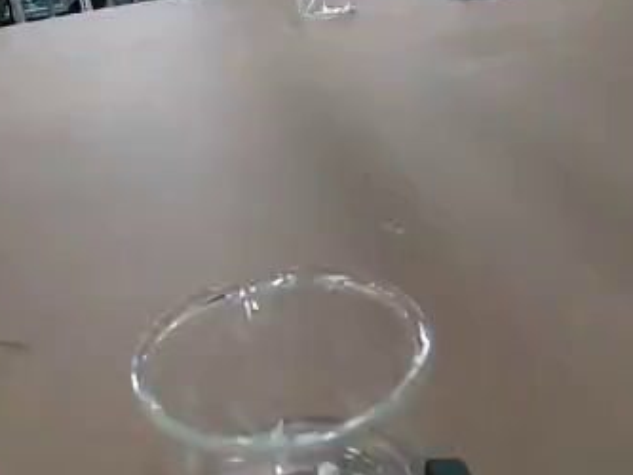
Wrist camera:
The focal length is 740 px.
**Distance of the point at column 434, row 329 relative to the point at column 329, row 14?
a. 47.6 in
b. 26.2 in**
b

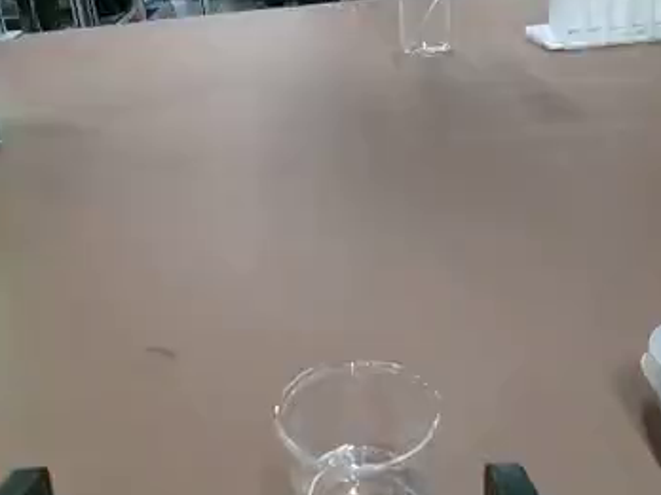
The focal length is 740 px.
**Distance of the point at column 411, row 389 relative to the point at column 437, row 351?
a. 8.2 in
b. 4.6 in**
b

